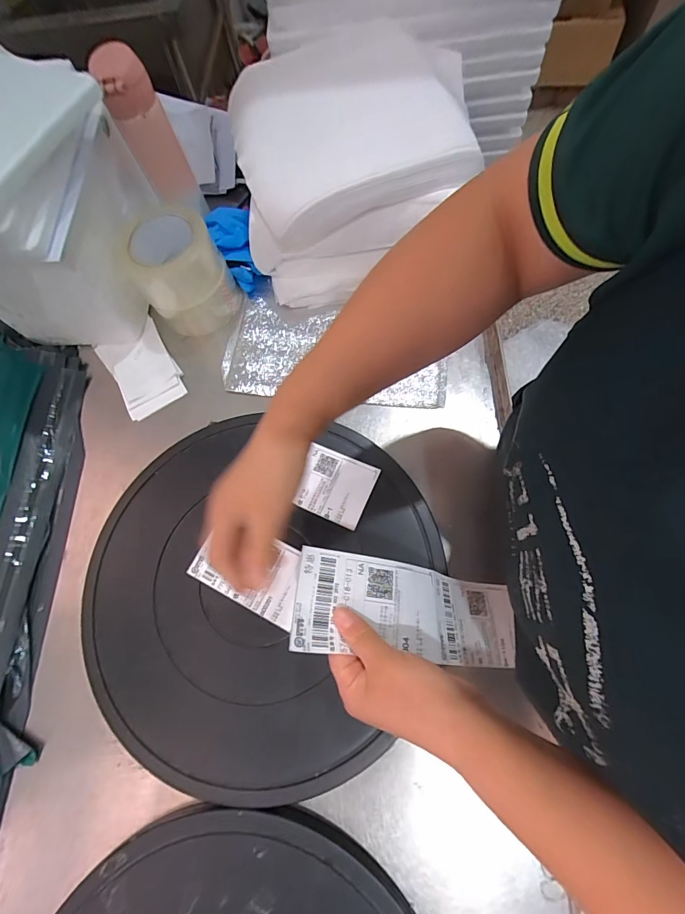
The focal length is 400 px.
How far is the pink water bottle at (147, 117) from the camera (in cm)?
50.3
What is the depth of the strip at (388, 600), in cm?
35.1
